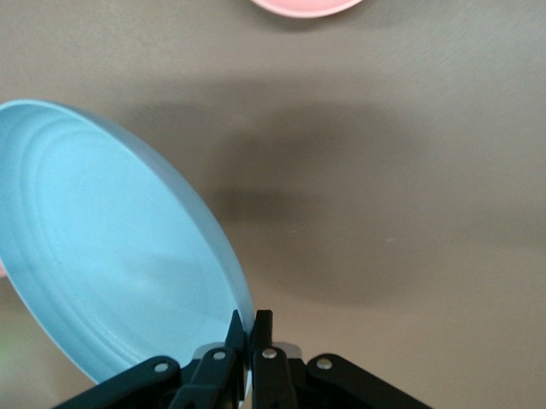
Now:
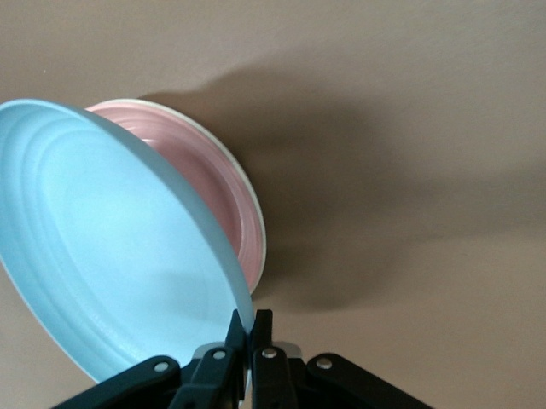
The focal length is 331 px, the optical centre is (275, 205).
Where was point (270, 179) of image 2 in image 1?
hidden
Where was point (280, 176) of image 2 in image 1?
hidden
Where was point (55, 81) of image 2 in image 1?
out of view
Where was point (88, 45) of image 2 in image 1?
out of view
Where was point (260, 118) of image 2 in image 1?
hidden
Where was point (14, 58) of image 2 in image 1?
out of view
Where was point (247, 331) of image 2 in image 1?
on the gripper
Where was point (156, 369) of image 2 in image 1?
on the gripper
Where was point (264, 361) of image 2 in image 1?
on the gripper
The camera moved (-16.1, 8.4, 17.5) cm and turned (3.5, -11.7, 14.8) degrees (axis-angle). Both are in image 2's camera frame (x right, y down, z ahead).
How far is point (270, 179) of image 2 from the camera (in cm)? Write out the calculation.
Match in image 1: hidden, so can't triangulate
Estimated depth ≈ 25.0 cm
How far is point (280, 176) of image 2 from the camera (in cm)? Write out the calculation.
Match in image 1: hidden, so can't triangulate
Estimated depth ≈ 24.7 cm
